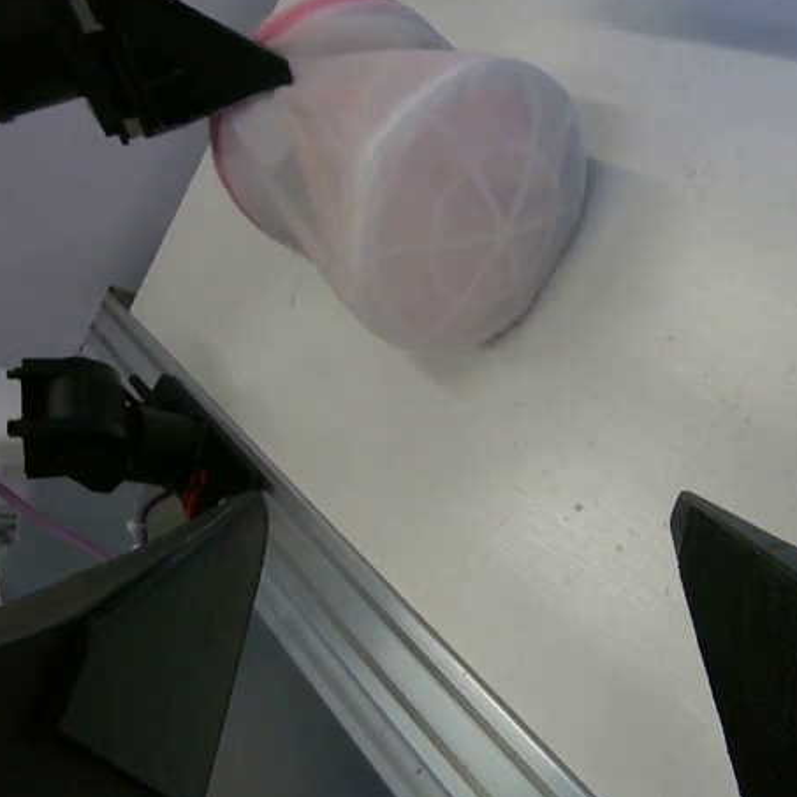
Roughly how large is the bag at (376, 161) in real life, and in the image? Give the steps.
Real size ≈ 18.8 cm
Endpoints: (254, 99), (559, 254)
Apparent size = √((559 − 254)² + (254 − 99)²) = 342 px
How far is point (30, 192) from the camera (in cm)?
68.6
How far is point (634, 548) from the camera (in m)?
0.358
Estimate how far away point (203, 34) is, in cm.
33.1
